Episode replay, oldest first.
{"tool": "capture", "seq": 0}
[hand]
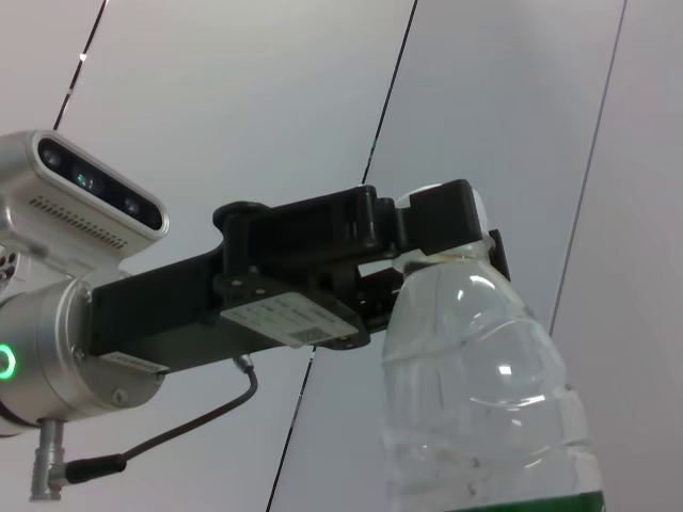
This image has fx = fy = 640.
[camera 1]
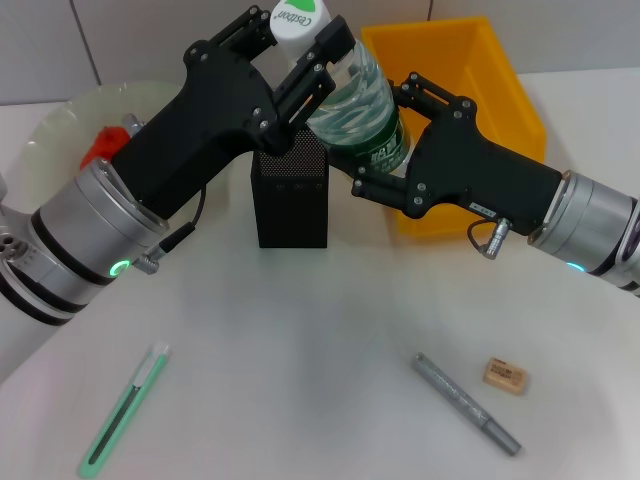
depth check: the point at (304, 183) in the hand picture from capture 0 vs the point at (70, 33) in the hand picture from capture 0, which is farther The point at (304, 183) in the hand picture from capture 0.
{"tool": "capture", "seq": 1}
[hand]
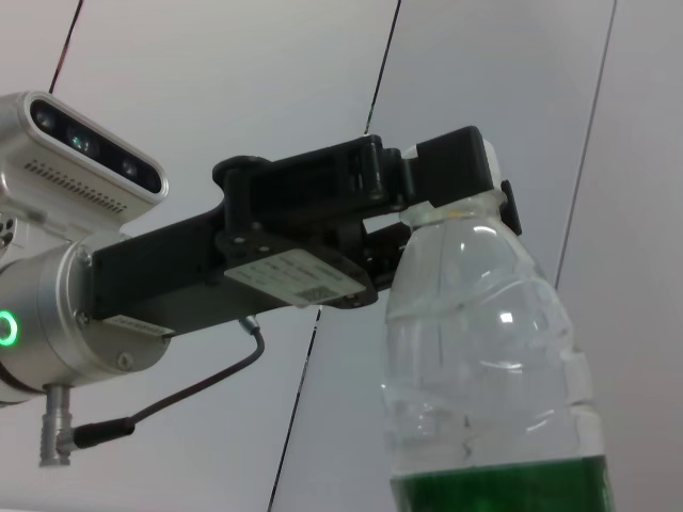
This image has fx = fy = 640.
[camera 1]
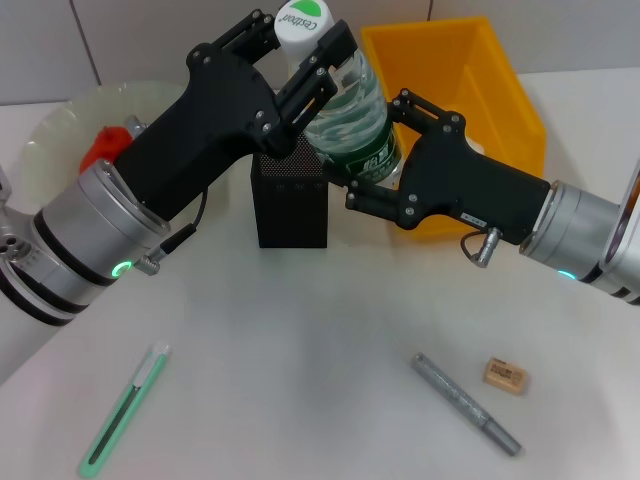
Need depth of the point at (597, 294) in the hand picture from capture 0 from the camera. About 56.0cm.
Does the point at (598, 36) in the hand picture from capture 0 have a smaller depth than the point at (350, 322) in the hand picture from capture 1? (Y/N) Y.
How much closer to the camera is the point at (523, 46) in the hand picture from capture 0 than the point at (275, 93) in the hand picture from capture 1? 11.6cm.
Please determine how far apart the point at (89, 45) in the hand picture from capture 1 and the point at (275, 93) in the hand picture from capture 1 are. About 23.4cm.
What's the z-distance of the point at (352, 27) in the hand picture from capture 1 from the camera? About 93.2cm.
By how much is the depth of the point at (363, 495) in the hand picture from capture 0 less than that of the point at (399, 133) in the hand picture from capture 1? 15.5cm.
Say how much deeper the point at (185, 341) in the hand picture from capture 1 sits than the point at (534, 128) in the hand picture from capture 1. About 15.0cm.
